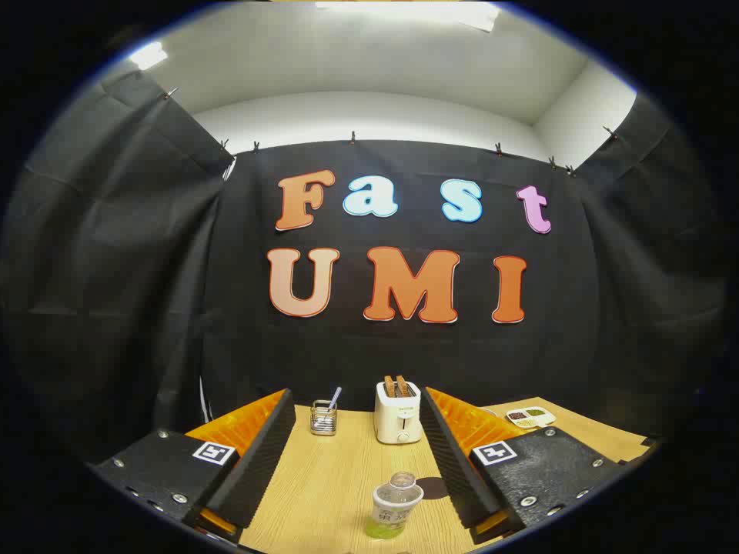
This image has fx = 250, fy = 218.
Tell me the distance from the camera to the cream toaster at (397,412). A rough figure will do. That's 489 millimeters.
From the cream toaster at (397,412), how far is the spot at pixel (496,265)? A rough figure will do. Best guess: 725 millimeters.
Any idea how far the spot at pixel (519,190) is from the spot at pixel (353,160)? A rough figure will do. 831 millimeters
